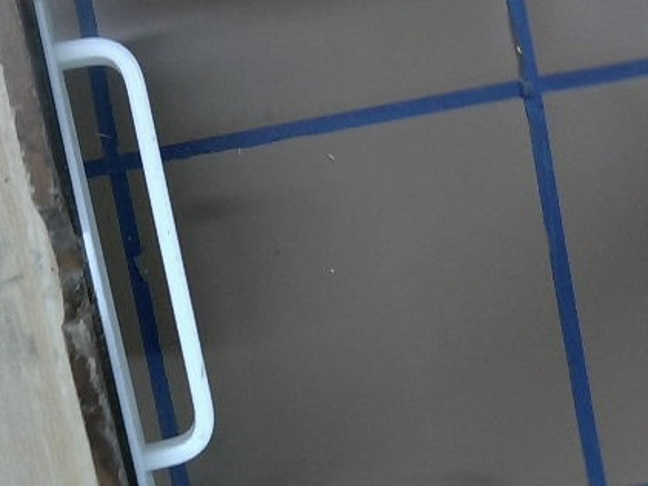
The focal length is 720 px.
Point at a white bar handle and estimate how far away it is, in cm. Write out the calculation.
Position in the image: (85, 53)
Edge pixels: (88, 38), (178, 463)
Apparent size = √((178 - 88)² + (463 - 38)²) = 434 px
Physical size ≈ 16.4 cm
Distance = focal length · physical size / apparent size = 720 · 16.4 / 434 = 27.2 cm
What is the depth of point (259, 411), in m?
0.420
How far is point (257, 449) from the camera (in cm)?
42.1
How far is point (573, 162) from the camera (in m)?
0.406
